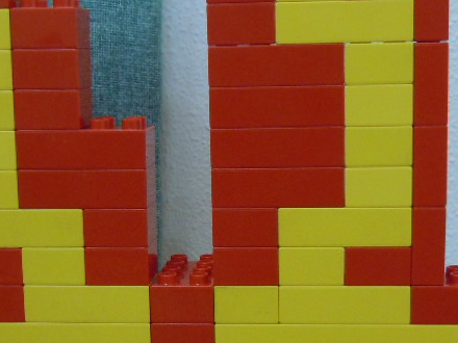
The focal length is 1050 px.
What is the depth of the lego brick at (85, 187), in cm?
52.6
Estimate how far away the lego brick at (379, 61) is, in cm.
50.4
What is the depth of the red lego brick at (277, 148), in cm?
51.6
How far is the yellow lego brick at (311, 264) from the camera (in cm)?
52.5
